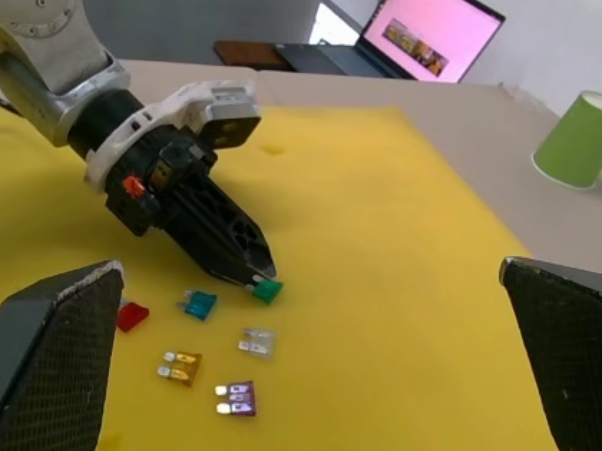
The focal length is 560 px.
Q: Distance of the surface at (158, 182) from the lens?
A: The surface at (158, 182) sits about 293 mm away.
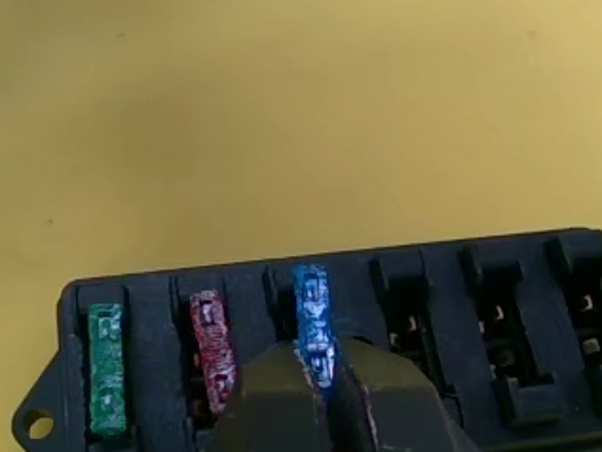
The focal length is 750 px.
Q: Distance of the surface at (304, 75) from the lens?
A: The surface at (304, 75) sits about 174 mm away.
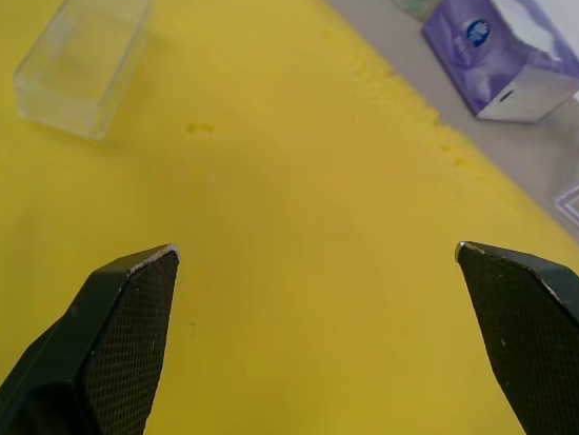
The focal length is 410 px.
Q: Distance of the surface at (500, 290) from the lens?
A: The surface at (500, 290) sits about 84 mm away.
